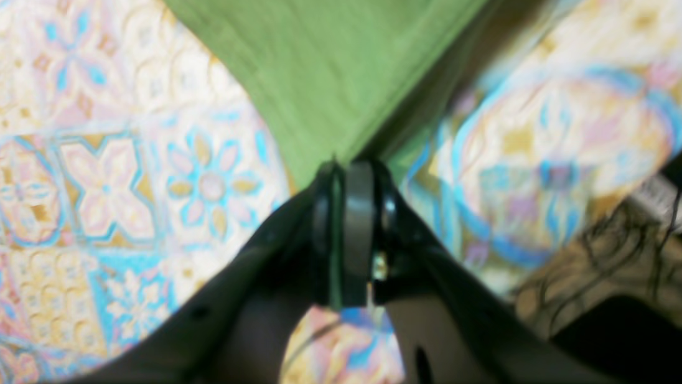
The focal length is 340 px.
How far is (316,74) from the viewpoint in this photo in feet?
0.539

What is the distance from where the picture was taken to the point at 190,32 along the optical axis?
0.620 feet

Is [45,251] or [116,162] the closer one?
[116,162]

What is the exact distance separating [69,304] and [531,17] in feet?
1.191

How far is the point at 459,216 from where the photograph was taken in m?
0.158

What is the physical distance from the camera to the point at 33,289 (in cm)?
28.8

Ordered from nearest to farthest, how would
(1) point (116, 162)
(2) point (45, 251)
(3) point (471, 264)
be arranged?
(3) point (471, 264) → (1) point (116, 162) → (2) point (45, 251)

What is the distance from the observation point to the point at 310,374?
202 mm

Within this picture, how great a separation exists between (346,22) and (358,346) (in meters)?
0.167

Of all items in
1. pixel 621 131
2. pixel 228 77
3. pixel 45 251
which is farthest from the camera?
pixel 45 251

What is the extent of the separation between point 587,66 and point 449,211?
3.13 inches

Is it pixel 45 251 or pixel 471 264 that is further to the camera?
pixel 45 251

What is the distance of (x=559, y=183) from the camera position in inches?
5.57

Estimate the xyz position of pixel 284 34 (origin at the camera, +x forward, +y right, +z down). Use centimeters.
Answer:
(16.6, -2.7, -7.5)

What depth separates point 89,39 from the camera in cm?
21.4

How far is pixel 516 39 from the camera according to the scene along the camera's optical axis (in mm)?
138

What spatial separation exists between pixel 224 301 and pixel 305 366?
0.162m

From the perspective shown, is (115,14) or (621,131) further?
(115,14)

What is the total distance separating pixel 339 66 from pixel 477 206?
9.2 cm

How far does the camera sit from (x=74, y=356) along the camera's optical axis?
0.935ft

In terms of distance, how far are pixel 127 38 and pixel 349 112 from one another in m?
0.146

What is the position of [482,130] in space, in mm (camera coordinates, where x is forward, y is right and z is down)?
(148, 63, -27)

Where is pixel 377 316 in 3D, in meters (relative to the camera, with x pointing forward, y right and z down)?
(0.180, 0.020, 0.067)
